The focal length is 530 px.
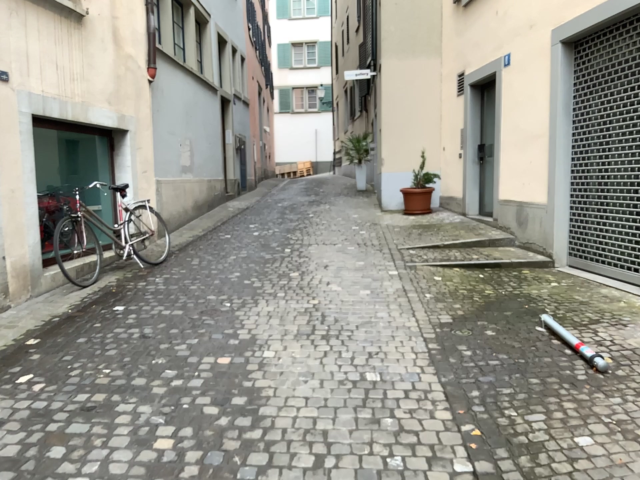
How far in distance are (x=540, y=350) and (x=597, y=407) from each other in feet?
2.50

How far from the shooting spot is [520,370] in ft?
10.3

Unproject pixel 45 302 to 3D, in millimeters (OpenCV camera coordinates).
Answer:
(-2375, 548, 4711)

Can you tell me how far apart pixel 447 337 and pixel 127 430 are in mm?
2163

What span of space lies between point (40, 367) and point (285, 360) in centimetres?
153

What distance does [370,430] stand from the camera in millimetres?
2586

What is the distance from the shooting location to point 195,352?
11.6 feet

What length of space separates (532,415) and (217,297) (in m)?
2.88

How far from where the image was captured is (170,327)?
400 centimetres

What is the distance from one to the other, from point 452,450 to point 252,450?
905 mm

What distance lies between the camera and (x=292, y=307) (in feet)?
14.5

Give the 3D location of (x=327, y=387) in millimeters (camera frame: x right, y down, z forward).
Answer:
(72, 832, 3023)

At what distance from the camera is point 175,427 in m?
2.62

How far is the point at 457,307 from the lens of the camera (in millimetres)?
4406

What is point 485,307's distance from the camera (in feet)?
14.4

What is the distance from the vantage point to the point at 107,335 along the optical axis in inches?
152

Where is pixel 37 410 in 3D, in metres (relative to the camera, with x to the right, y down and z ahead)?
(-1.46, 0.89, 2.81)
